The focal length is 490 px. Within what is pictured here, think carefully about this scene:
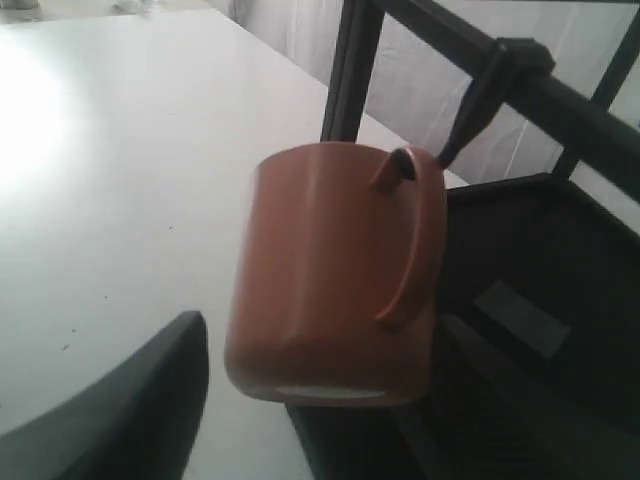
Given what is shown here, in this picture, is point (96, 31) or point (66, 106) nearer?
point (66, 106)

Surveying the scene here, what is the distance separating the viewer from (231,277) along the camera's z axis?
0.497 m

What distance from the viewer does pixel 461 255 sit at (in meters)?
0.339

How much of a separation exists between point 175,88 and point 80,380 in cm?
52.0

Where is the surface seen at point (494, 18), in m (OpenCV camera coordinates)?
(0.247, -0.280, 0.699)

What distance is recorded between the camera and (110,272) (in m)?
0.478

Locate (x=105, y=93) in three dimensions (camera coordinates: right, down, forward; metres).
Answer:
(-0.317, -0.185, 0.740)

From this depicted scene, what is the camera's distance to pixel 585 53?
0.625 m

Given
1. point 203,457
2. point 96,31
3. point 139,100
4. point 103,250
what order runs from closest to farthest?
point 203,457 < point 103,250 < point 139,100 < point 96,31

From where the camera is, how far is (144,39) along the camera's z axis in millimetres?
913

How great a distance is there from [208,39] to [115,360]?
0.725 metres

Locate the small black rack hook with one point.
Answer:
(478, 94)

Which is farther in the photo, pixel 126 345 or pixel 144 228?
pixel 144 228

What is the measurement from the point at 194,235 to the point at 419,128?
49.9 centimetres

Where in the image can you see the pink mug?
(336,269)

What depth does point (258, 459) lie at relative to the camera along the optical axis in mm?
364

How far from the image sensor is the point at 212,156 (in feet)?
2.153

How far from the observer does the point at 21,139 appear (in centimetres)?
62.1

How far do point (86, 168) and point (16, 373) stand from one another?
0.279 metres
